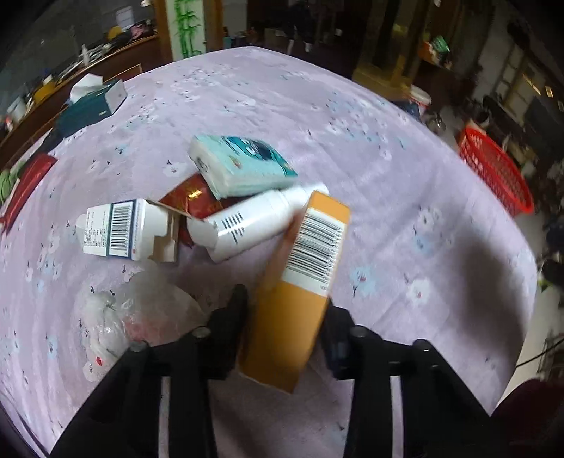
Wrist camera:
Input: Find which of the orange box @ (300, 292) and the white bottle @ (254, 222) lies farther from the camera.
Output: the white bottle
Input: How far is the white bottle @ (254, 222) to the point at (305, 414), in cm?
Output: approx. 12.7 cm
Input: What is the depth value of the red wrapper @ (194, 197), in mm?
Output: approx. 137 mm
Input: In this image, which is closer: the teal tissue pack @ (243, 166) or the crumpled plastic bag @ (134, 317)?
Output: the crumpled plastic bag
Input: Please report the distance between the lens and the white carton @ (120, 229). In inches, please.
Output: approx. 4.0 in
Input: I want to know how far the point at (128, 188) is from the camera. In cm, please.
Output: approx. 17.7 cm
